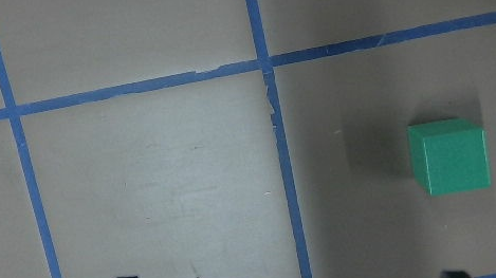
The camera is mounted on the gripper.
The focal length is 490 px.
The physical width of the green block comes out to 6.0 cm.
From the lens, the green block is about 39.0 cm away.
